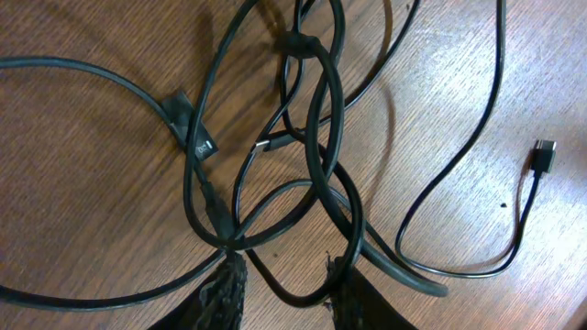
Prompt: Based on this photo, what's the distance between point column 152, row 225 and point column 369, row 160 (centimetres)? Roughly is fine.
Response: 13 cm

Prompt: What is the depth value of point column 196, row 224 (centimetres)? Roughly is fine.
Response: 15 cm

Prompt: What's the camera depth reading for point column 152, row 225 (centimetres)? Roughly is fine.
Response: 16 cm

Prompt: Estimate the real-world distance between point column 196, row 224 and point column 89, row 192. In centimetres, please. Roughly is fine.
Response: 5 cm

